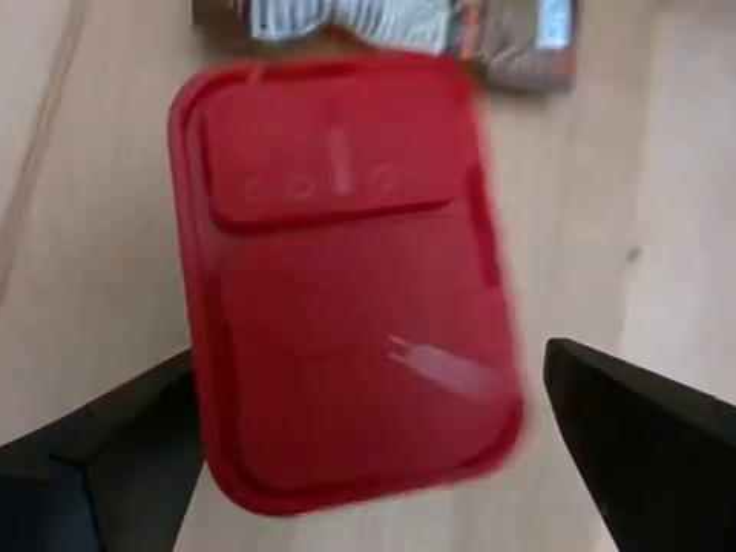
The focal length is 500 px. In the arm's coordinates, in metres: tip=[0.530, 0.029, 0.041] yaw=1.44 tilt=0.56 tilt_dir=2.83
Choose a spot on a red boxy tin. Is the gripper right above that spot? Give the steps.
Red boxy tin: at (347, 276)
Going straight down, the gripper lands at: (383, 363)
Offset right in the picture: about -0.014 m
Offset up in the picture: about 0.011 m
Picture right, in the arm's axes = (cos(yaw), sin(yaw)) = (cos(1.44), sin(1.44)) = (0.130, 0.991)
Picture up, in the arm's axes = (-sin(yaw), cos(yaw)) = (-0.991, 0.130)
Move = offset right * picture right + offset up * picture up = -0.014 * (0.130, 0.991) + 0.011 * (-0.991, 0.130) = (-0.013, -0.012) m
Goal = tip + move = (0.530, 0.029) + (-0.013, -0.012) = (0.517, 0.017) m
Distance to move = sqrt((-0.013)^2 + (-0.012)^2) = 0.018 m
Lined up (within 0.02 m)? 0.018 < 0.02, so yes
